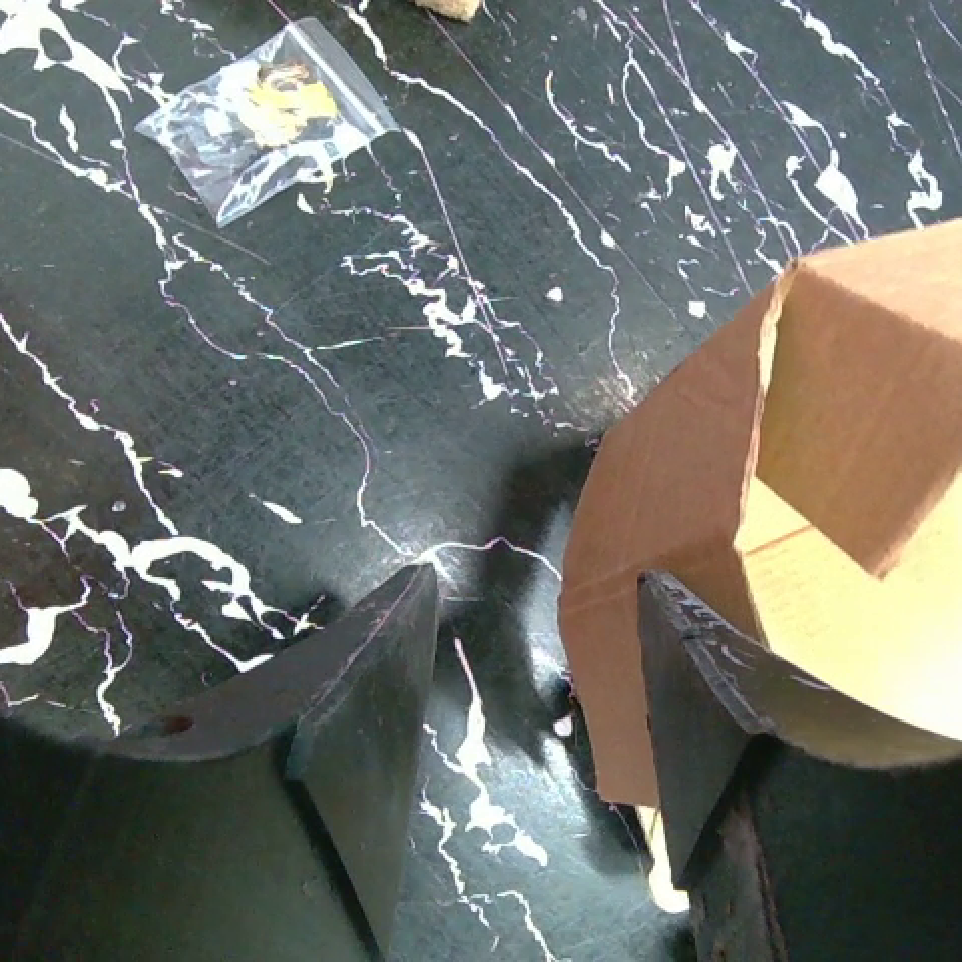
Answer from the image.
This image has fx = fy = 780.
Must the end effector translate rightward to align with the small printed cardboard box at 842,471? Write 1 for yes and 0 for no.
1
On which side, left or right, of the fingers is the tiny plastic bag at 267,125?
left
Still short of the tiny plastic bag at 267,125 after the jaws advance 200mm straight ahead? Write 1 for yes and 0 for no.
0
